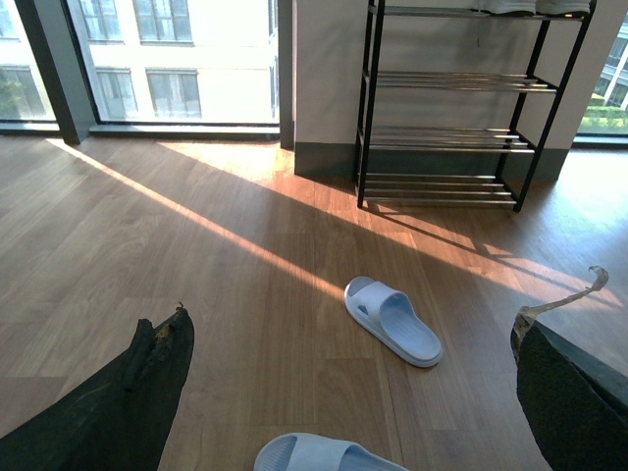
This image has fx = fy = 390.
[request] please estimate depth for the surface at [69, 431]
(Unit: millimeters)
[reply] It's about 61 millimeters away.
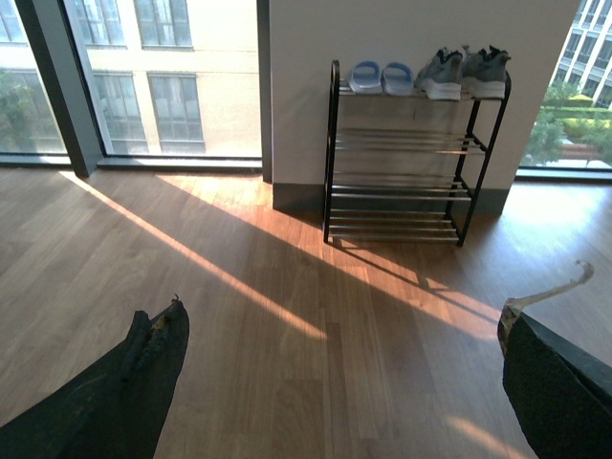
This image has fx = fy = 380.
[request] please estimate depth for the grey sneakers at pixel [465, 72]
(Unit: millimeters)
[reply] It's about 1058 millimeters away.
